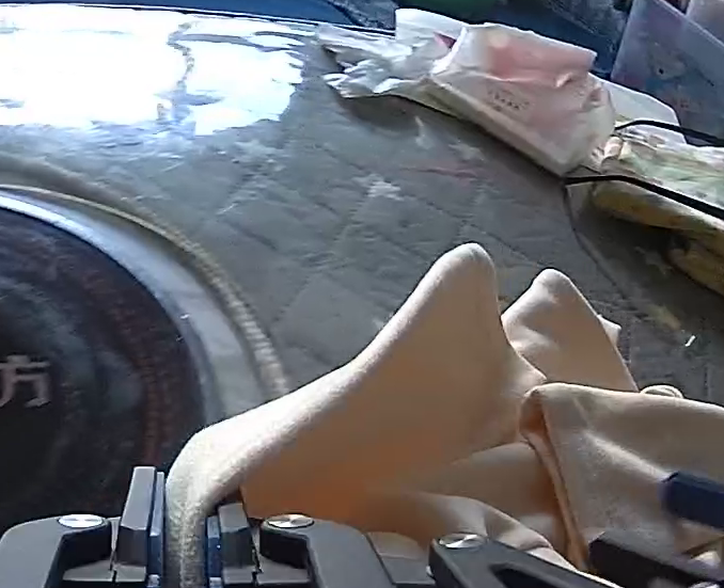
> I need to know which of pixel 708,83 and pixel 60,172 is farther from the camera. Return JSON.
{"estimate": "pixel 708,83"}
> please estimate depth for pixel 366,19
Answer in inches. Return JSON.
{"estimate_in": 61.4}
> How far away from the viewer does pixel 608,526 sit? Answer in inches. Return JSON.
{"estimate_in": 9.6}
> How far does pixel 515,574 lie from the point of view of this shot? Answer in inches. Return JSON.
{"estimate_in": 3.6}
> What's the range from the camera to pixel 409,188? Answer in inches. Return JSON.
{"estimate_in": 17.7}
